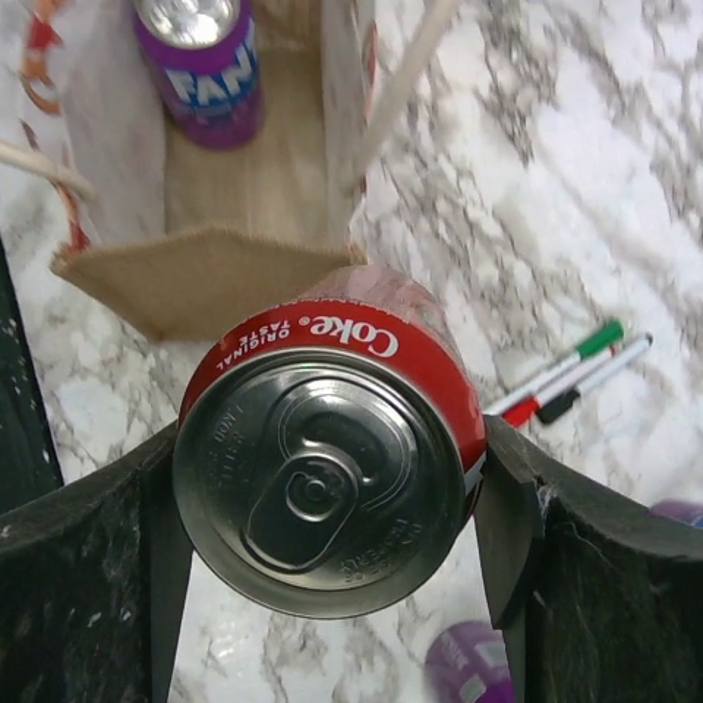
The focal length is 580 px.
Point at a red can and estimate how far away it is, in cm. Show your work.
Pixel: (330, 443)
Edge pixels: (270, 309), (388, 604)
Span in the image = √((388 − 270)² + (604 − 309)²) = 318 px
Physical span ≈ 6.5 cm
Depth = focal length × physical span / span in the image = 580 × 6.5 / 318 = 11.9 cm
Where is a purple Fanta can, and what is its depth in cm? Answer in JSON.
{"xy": [196, 43], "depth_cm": 30.1}
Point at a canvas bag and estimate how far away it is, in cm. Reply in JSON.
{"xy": [255, 216], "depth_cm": 40.6}
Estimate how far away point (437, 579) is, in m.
0.388
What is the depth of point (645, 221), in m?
0.436
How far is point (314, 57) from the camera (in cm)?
42.2
